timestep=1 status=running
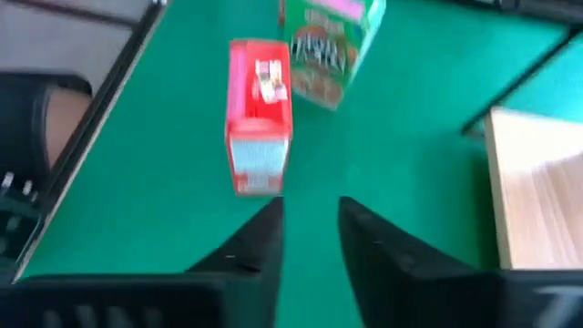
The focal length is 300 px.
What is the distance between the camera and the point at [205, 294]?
Approx. 3.6 cm.

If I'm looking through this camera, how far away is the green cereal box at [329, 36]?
Approx. 25.0 cm.

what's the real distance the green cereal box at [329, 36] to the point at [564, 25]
Approx. 41.6 cm.

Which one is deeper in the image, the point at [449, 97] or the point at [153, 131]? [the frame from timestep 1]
The point at [449, 97].

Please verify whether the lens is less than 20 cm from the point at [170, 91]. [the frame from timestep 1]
No.

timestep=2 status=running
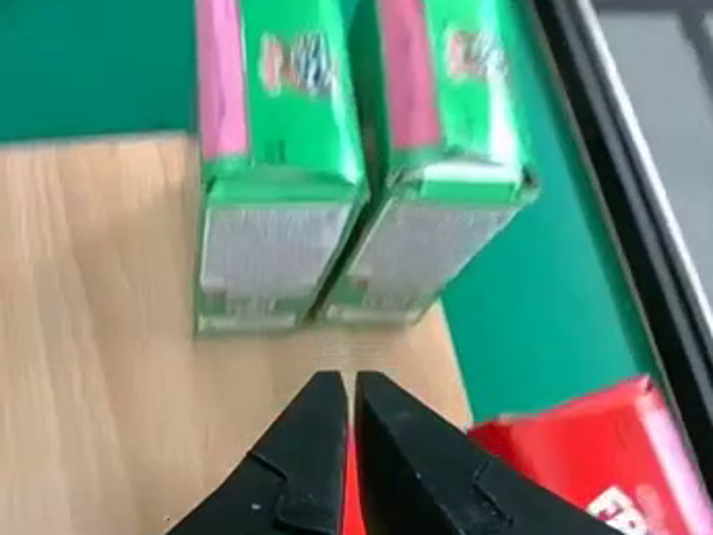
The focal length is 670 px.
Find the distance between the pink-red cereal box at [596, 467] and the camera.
Approx. 14.9 cm.

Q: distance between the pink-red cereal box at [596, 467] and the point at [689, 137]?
Approx. 155.8 cm.

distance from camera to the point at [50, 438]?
Approx. 23.4 cm.

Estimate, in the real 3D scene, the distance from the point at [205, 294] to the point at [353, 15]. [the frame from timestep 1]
Approx. 23.7 cm.

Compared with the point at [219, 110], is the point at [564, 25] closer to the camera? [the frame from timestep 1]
No.

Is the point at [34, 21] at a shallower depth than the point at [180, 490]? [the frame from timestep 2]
No.

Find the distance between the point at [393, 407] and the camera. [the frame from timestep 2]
Approx. 9.0 cm.

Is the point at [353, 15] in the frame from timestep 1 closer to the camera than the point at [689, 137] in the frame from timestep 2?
Yes.

